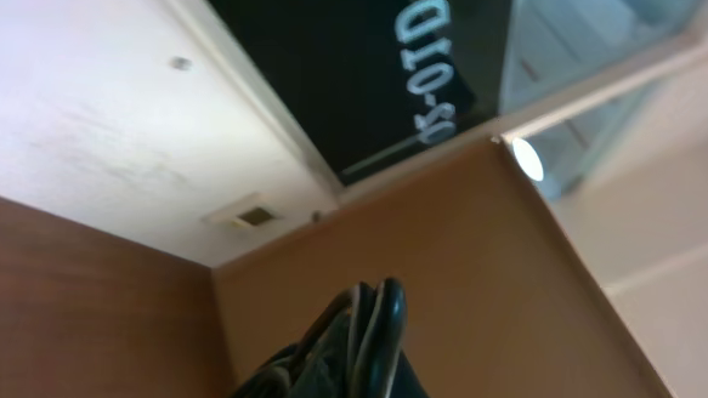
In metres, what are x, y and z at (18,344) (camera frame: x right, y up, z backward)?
(-0.414, -0.180, -0.500)

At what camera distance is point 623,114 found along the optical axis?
1.289 meters

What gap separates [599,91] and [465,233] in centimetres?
49.2

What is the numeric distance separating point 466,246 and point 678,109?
3.287ft

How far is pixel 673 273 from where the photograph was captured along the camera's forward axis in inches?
68.34

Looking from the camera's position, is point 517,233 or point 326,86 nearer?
point 326,86

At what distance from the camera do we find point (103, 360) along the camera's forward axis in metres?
0.601

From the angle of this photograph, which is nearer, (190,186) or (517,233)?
(190,186)

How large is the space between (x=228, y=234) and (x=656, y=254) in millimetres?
1888

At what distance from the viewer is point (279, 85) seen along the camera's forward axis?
651 millimetres

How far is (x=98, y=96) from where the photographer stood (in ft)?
1.589

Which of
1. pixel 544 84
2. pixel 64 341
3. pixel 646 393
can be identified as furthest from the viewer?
pixel 544 84

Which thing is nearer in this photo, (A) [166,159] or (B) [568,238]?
(A) [166,159]

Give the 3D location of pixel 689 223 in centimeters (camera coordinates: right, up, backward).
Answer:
(153.6, -11.4, -173.6)

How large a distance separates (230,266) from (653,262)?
1.851 metres

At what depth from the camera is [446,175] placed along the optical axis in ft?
3.151

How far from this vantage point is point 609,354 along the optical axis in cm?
73.0

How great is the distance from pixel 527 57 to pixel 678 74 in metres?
0.583

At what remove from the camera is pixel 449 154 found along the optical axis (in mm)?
983

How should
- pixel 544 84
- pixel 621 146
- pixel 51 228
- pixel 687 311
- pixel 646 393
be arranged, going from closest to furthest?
1. pixel 51 228
2. pixel 646 393
3. pixel 544 84
4. pixel 621 146
5. pixel 687 311

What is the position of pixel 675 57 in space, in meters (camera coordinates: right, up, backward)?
(0.779, 0.343, -0.915)

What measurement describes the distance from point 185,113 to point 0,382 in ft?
1.253

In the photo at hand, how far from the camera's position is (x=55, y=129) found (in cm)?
50.0
